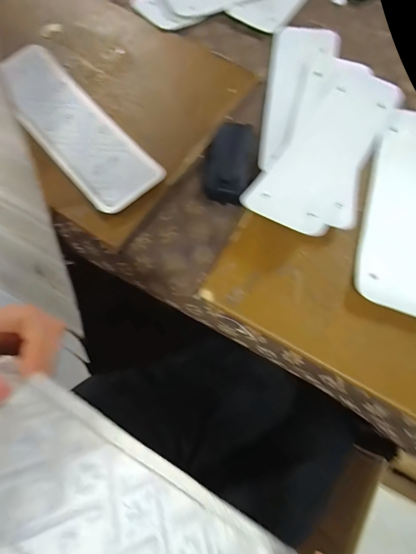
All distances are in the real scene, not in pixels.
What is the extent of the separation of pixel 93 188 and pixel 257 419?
38.8 cm

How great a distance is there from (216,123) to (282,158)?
103mm

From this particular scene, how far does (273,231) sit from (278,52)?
292mm

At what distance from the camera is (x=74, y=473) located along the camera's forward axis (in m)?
0.207

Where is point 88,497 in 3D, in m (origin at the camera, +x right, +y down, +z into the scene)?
(-0.077, 0.144, 0.204)

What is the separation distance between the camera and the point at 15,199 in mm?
390

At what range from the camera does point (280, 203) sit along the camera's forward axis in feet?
1.085

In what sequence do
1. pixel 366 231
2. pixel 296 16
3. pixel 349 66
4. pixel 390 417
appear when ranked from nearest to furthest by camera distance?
1. pixel 390 417
2. pixel 366 231
3. pixel 349 66
4. pixel 296 16

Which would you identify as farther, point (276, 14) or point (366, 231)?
point (276, 14)

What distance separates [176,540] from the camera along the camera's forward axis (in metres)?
0.215

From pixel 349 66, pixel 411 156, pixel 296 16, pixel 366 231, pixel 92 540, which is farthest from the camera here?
pixel 296 16

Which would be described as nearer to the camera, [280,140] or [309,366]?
[309,366]

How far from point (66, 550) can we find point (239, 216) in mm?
312

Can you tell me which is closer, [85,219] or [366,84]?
[85,219]

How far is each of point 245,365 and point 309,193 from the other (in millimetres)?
288

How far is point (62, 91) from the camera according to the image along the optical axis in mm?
402

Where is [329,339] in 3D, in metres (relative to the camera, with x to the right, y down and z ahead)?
(0.120, 0.062, 0.312)

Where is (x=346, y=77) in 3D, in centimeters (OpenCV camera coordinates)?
(18.6, -26.9, 41.6)

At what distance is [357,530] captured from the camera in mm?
454

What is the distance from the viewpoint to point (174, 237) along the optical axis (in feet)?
1.170

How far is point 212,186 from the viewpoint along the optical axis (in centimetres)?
36.6

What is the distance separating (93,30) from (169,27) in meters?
0.109

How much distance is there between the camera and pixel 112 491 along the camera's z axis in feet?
0.695
